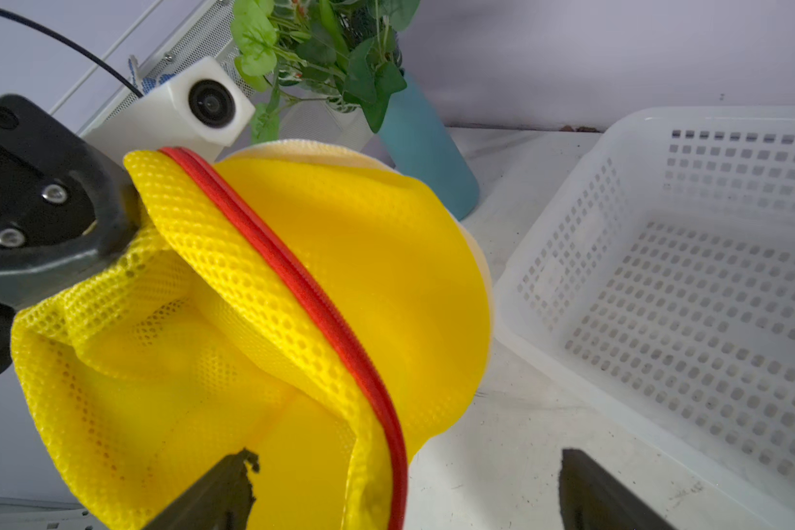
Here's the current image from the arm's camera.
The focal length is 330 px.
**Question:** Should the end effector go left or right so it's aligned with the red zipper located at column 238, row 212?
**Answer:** left

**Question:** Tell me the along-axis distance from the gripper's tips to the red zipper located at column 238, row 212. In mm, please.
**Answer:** 24

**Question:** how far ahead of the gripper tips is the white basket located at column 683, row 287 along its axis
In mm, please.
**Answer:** 226

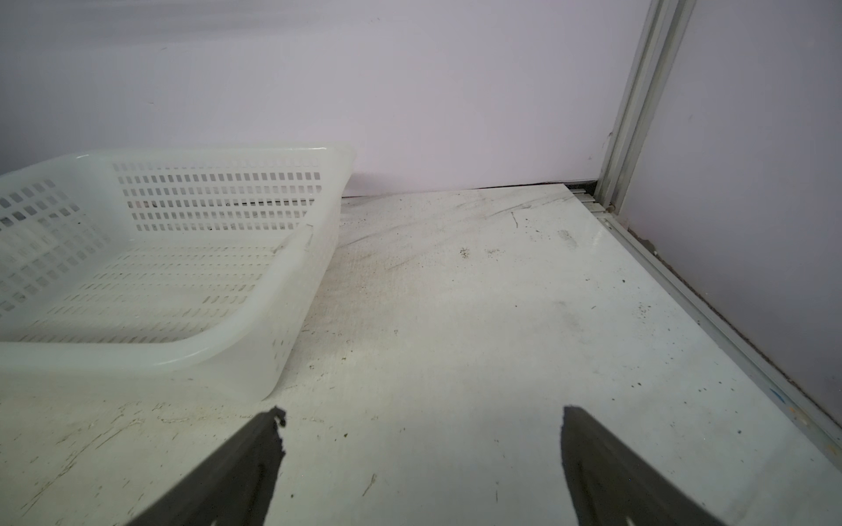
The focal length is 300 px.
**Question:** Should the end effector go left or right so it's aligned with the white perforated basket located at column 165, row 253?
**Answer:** left

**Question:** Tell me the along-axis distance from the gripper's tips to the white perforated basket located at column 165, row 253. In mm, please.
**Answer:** 257

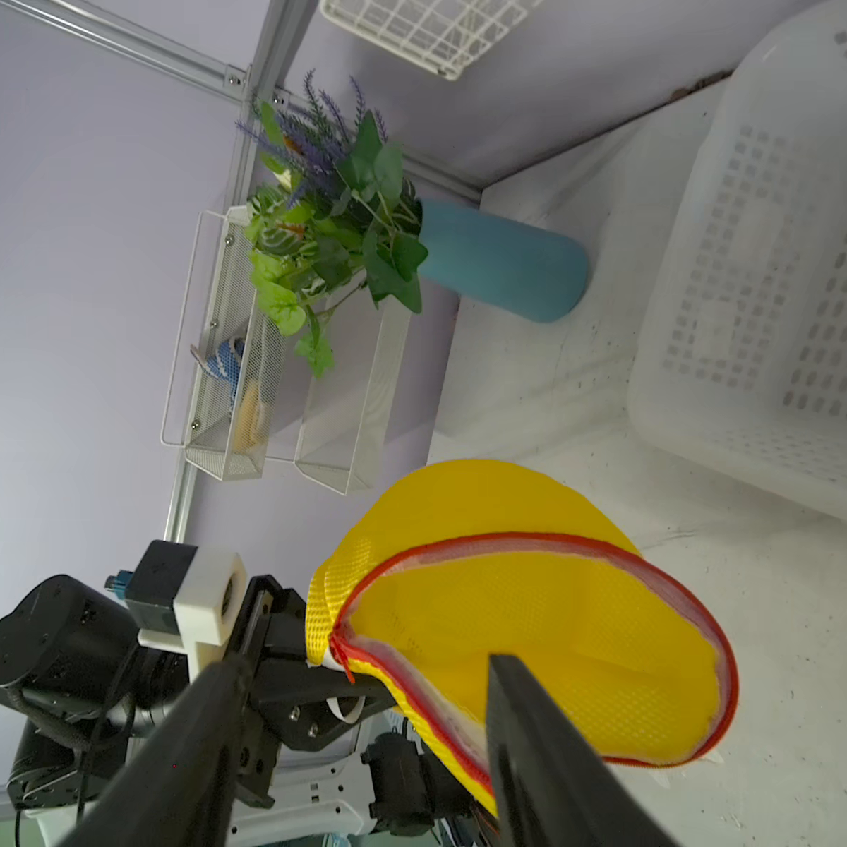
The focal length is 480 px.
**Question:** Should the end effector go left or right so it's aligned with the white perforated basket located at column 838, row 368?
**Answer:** right

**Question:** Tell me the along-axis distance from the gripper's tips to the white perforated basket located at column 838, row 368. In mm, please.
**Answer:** 248

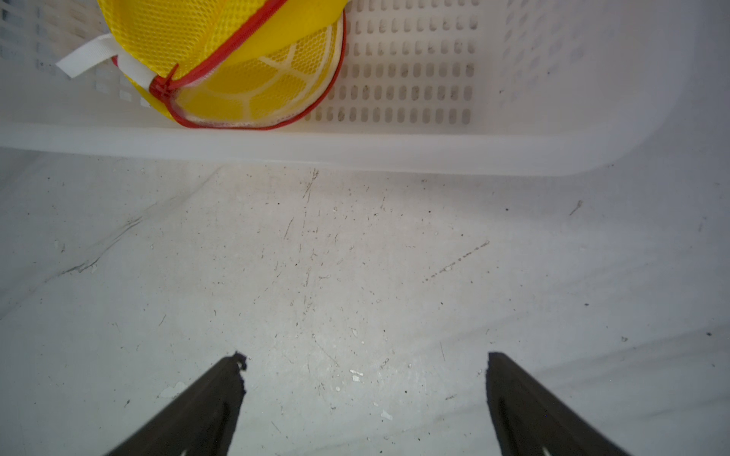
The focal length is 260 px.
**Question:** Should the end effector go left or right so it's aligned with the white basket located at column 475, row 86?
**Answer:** right

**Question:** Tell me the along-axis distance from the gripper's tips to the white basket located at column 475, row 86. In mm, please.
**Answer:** 150

